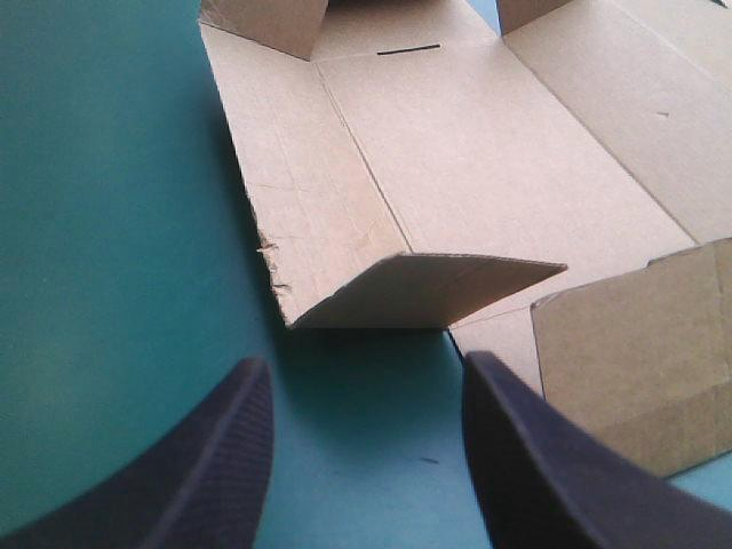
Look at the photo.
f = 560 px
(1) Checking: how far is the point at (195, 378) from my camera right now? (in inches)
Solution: 11.3 inches
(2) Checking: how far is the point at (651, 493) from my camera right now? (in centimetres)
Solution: 6.8 centimetres
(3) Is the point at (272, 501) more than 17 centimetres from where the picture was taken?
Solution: yep
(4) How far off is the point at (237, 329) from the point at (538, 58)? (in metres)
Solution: 0.354 metres
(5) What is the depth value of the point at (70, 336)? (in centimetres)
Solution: 29.9 centimetres
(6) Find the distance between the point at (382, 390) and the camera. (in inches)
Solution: 11.3 inches
